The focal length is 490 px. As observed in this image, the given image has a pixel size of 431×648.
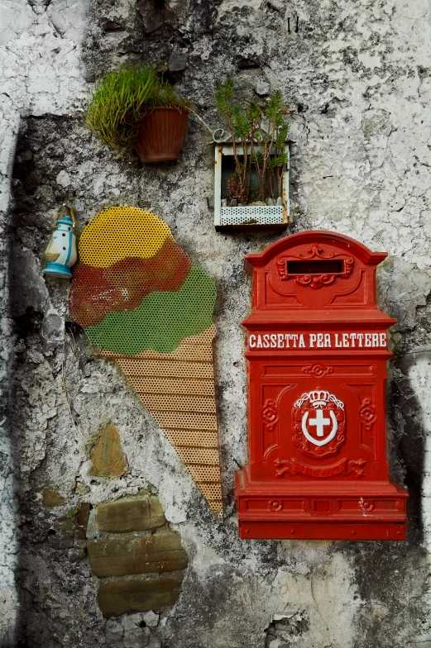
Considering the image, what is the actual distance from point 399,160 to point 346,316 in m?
0.90

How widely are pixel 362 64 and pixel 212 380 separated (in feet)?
5.45

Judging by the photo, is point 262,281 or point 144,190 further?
point 144,190

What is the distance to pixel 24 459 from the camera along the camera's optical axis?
2.32 meters

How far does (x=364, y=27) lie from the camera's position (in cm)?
236

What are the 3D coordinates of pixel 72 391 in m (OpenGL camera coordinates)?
(-0.68, -0.32, -2.35)

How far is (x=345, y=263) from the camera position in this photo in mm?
2012

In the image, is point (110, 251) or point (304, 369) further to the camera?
point (110, 251)

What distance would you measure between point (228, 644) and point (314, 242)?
70.9 inches

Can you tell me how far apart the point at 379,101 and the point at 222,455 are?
6.00 ft

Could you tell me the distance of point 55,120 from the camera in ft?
7.99

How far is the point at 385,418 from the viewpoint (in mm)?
2201

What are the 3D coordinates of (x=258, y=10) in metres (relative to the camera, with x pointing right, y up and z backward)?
(0.21, 1.53, -2.41)

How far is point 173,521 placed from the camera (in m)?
2.26

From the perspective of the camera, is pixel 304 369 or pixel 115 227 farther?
pixel 115 227

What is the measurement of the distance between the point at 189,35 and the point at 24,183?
1.09 m

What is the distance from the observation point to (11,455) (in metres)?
2.30

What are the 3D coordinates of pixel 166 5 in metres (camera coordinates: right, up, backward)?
(-0.24, 1.58, -2.44)

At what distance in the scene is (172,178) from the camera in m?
2.41

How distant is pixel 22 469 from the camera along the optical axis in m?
2.32

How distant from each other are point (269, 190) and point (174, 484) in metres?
1.44
